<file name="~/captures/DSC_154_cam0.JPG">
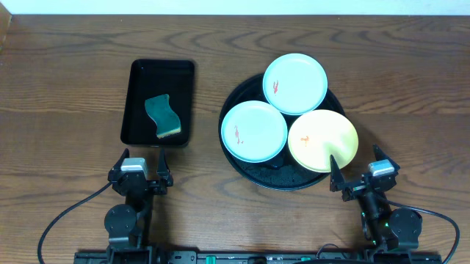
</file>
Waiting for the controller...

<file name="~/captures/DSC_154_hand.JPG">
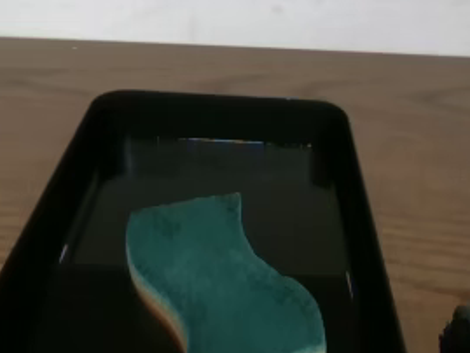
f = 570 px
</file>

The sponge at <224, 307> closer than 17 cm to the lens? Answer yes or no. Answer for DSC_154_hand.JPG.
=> no
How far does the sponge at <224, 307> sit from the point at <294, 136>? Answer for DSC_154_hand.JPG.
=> 18.9 cm
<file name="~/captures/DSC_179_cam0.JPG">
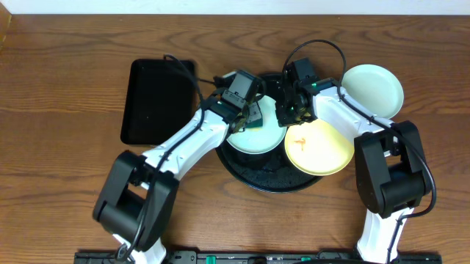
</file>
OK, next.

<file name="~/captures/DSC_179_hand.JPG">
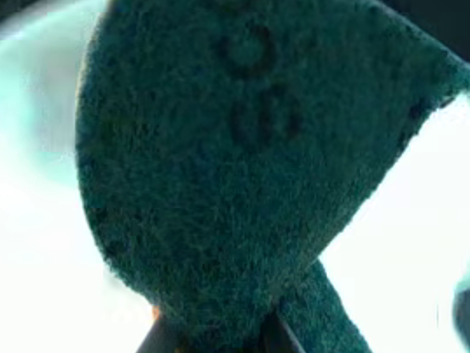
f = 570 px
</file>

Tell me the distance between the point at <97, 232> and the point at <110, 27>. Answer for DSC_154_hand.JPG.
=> 29.9 cm
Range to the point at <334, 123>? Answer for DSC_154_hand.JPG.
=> 40.8 cm
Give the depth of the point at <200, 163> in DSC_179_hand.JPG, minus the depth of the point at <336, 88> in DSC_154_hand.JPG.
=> -45.0 cm
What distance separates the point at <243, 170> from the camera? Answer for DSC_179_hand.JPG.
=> 7.9 cm
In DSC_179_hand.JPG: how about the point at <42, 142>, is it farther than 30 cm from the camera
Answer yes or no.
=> no
